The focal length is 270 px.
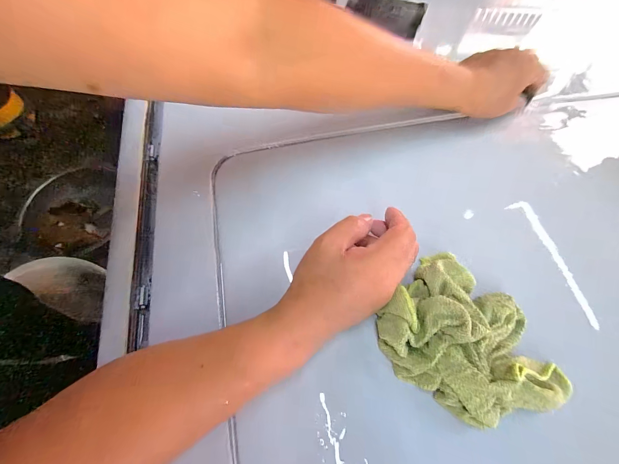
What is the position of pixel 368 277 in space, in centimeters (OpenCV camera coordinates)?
(4.7, 3.7, 21.8)

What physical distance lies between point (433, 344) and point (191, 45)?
0.293 m

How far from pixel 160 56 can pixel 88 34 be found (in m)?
0.037

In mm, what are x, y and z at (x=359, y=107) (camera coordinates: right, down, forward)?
(53, -132, 288)

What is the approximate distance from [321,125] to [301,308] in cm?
25.1

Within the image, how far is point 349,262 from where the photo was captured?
223 mm

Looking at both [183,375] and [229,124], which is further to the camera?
[229,124]

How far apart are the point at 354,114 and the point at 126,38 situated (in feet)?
0.865

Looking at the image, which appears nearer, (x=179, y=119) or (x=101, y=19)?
(x=101, y=19)

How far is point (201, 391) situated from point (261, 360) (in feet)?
0.162

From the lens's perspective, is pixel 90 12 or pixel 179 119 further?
pixel 179 119

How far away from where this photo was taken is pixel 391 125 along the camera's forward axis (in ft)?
1.237

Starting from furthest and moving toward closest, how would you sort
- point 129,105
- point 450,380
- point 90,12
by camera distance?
point 129,105 > point 450,380 > point 90,12

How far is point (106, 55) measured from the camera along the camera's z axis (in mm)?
160

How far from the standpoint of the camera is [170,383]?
20.4 centimetres

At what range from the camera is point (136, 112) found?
30.9 centimetres

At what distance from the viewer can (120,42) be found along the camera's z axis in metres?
0.161

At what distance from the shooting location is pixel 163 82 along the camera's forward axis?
190 millimetres

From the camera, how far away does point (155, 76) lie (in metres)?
0.183

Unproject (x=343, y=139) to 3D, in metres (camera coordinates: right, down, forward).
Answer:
(0.046, -0.128, 0.375)

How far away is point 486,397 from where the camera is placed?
223mm

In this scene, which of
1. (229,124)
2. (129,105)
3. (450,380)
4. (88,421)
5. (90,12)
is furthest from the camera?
(229,124)

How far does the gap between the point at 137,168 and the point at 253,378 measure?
0.281 metres
